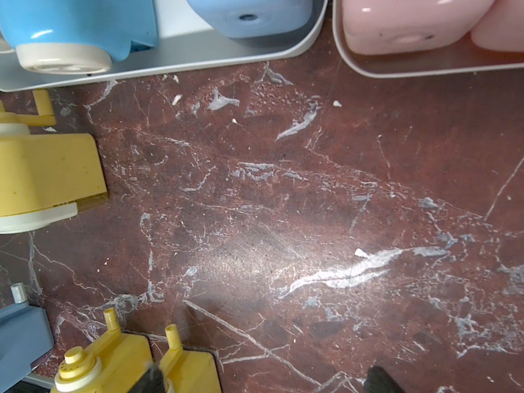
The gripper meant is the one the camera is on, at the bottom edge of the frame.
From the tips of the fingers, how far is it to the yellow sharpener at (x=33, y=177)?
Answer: ~21.8 centimetres
